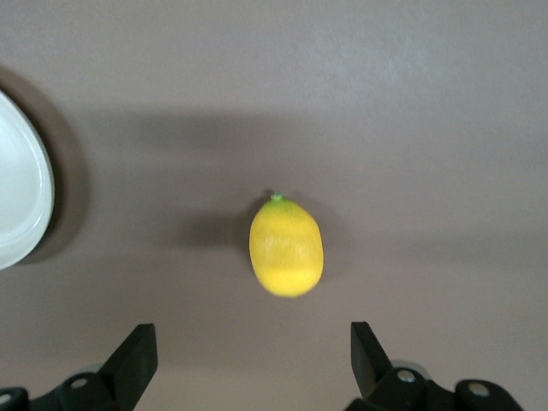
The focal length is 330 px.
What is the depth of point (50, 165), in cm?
29.4
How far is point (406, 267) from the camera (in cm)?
32.5
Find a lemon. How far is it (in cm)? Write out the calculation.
Location: (286, 250)
Edges: (286, 199), (286, 296)
Size in the image = 296 − 199 = 97 px
Actual size ≈ 8.2 cm
Depth = focal length × actual size ÷ size in the image = 330 × 8.2 ÷ 97 = 27.9 cm
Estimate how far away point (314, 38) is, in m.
0.264
